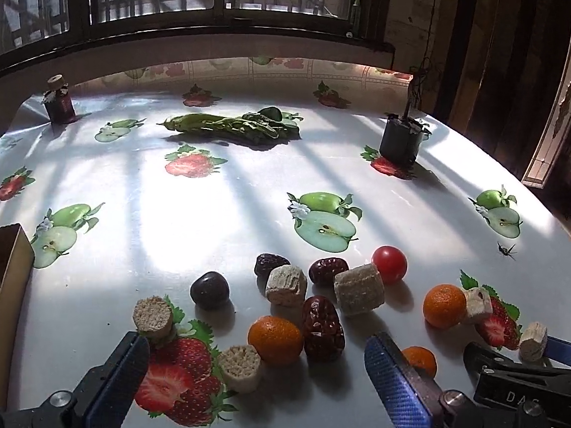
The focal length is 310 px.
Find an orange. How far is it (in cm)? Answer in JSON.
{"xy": [276, 337], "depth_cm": 16.8}
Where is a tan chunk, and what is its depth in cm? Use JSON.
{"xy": [359, 288], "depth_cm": 19.4}
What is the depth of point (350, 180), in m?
0.35
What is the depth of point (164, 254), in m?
0.25
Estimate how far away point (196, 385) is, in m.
0.17
